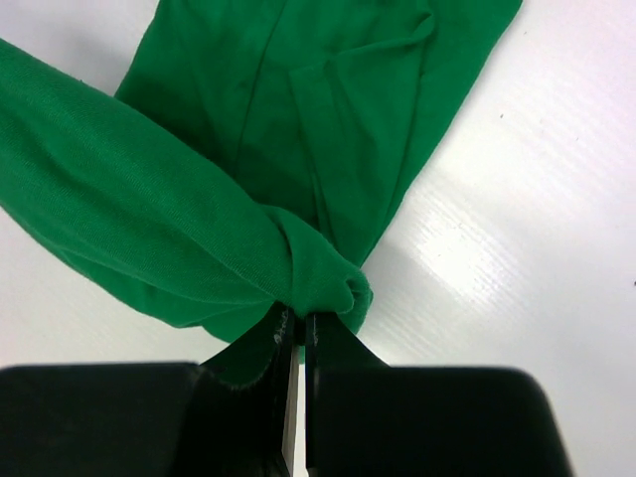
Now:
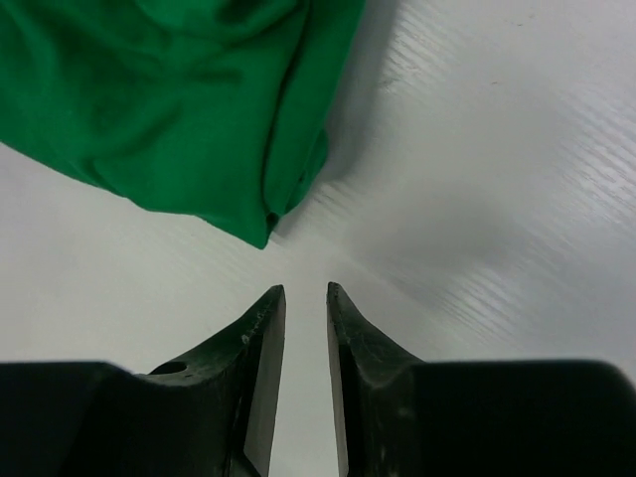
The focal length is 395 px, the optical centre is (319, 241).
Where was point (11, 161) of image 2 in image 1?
[11, 248]
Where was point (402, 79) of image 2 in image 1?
[389, 245]
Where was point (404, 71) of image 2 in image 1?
[391, 240]
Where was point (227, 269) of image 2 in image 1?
hidden
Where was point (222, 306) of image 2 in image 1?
hidden
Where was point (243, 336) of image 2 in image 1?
on the gripper
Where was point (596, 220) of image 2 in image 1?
[495, 340]
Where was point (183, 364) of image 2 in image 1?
on the gripper
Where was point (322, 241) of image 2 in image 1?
hidden
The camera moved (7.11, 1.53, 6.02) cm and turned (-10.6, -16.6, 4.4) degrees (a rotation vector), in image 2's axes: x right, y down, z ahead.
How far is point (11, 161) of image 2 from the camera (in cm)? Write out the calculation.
Same point in image 1: (11, 248)
Lens distortion: small
Corrected for the turn = (11, 248) rotated by (10.6, 16.6, -4.4) degrees = (162, 195)
Parallax in x = 162 - 11 = 151 px
Pixels from centre = 162 - 319 = -157 px
Depth = (focal length · move right - pixels from centre · move ahead) / parallax = (395 · 7.11 - (-157) · 6.02) / 151 = (2808.45 - (-945.14)) / 151 = 3753.59 / 151 = 24.9 cm
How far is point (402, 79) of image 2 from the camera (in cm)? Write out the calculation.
Same point in image 1: (389, 245)
Lens distortion: small
Corrected for the turn = (389, 245) rotated by (10.6, 16.6, -4.4) degrees = (517, 156)
Parallax in x = 517 - 402 = 115 px
Pixels from centre = 517 - 319 = 198 px
Depth = (focal length · move right - pixels from centre · move ahead) / parallax = (395 · 7.11 - 198 · 6.02) / 115 = (2808.45 - 1191.96) / 115 = 1616.49 / 115 = 14.1 cm
